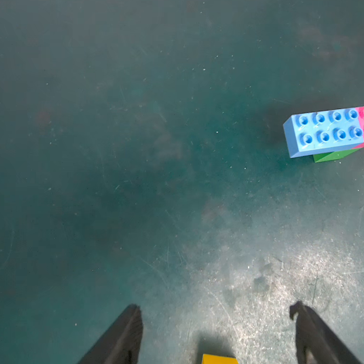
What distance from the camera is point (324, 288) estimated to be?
8.65 inches

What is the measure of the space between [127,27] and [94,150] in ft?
0.444

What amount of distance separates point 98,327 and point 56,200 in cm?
11.3

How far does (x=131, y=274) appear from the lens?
0.745ft

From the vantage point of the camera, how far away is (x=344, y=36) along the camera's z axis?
274 millimetres

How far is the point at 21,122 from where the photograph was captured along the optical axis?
25.8 cm

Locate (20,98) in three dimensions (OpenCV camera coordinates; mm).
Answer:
(-155, -77, 263)

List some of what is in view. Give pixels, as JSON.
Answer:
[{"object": "green cube", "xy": [336, 155]}]

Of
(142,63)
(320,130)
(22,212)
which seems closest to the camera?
(320,130)

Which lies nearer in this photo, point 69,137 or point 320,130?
point 320,130

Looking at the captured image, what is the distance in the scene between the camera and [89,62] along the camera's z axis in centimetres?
27.0

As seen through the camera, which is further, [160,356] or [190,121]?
[190,121]

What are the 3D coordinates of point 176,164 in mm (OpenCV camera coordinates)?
(-4, -16, 246)

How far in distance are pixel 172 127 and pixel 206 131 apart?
0.036 meters

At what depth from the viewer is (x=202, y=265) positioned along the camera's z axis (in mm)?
227

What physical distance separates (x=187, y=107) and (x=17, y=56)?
0.177m

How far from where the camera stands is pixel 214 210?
9.32 inches

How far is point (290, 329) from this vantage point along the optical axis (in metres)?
0.214
